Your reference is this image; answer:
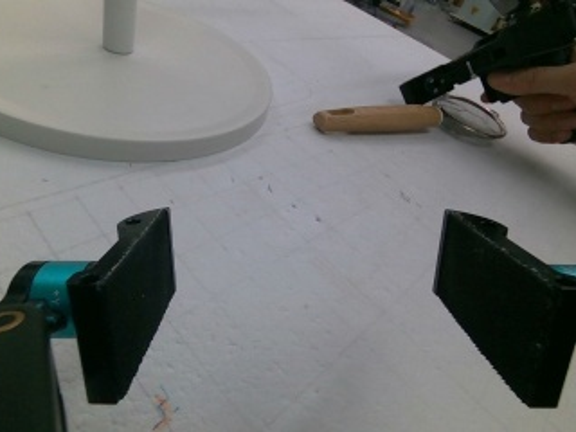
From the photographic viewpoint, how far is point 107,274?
0.220 feet

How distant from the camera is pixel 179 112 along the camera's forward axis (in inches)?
8.77

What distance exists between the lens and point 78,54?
0.234m

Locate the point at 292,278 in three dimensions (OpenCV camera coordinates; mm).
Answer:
(2, 28, 175)

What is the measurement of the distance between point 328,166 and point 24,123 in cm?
17.1

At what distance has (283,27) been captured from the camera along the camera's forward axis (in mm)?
466

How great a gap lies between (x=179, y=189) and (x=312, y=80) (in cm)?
22.2

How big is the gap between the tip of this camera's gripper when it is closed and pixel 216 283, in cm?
5.9

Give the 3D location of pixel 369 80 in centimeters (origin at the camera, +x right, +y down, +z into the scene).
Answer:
(8.7, -14.5, 42.2)

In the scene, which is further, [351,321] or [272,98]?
[272,98]

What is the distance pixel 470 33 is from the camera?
3.464m

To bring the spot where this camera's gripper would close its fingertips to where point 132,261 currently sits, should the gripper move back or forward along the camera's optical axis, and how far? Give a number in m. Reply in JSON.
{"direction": "back", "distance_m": 0.037}

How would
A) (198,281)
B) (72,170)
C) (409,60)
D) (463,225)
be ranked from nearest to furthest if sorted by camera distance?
(463,225) → (198,281) → (72,170) → (409,60)

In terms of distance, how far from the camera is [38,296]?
70 millimetres

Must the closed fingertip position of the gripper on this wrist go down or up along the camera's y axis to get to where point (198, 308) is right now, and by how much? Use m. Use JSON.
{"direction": "down", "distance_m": 0.028}

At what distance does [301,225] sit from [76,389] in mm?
128

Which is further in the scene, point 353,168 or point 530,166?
point 530,166

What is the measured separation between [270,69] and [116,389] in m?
0.328

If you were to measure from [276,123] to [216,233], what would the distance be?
12.6 centimetres

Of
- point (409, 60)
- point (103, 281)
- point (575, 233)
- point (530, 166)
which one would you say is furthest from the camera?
point (409, 60)

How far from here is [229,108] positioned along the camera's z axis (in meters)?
0.246

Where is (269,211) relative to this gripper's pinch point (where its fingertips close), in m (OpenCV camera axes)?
(-0.014, -0.010, 0.090)

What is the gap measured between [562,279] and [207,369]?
10.5cm

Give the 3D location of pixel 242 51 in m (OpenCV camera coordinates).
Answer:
(-0.038, -0.136, 0.320)

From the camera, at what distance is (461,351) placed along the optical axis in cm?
17.7

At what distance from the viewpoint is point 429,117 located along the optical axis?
1.070ft
